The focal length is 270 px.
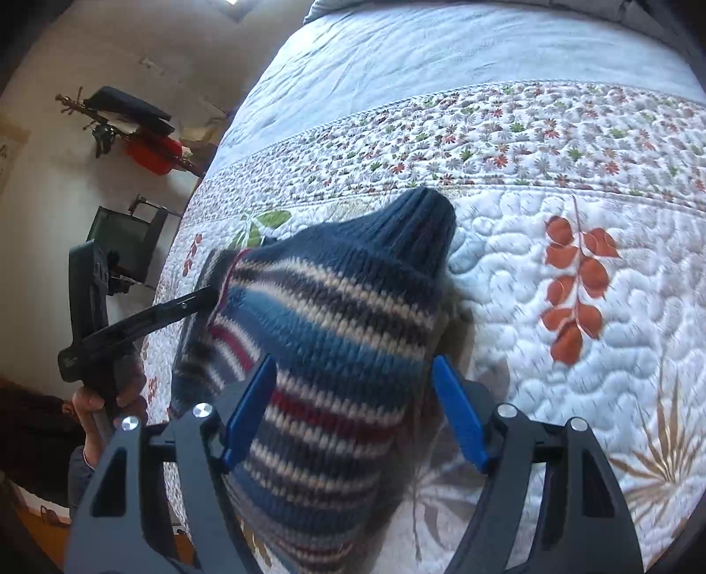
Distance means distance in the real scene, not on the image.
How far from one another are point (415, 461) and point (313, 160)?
0.38m

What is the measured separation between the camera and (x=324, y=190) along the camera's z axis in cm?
31.0

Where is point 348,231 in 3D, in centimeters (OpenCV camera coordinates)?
(-0.3, -3.3, 14.8)

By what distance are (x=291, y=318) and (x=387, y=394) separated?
2.41 inches

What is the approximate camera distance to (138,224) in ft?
4.98

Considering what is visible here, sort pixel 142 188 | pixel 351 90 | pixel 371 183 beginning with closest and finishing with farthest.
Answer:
pixel 371 183
pixel 351 90
pixel 142 188

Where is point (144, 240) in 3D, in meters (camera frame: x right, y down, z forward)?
(-1.477, -0.348, 1.466)

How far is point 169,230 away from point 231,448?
2106 mm

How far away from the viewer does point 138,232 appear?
1507mm

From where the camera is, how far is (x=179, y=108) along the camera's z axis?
5.329 ft

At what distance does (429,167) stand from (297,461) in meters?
0.25

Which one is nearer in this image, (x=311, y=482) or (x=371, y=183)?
(x=311, y=482)

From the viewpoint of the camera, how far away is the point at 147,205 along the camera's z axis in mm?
1496

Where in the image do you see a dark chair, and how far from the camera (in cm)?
(128,238), 143.0 cm

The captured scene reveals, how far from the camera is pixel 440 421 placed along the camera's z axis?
0.501ft

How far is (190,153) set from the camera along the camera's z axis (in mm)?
1625

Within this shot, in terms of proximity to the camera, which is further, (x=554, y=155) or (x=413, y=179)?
(x=413, y=179)

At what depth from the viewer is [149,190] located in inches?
61.33
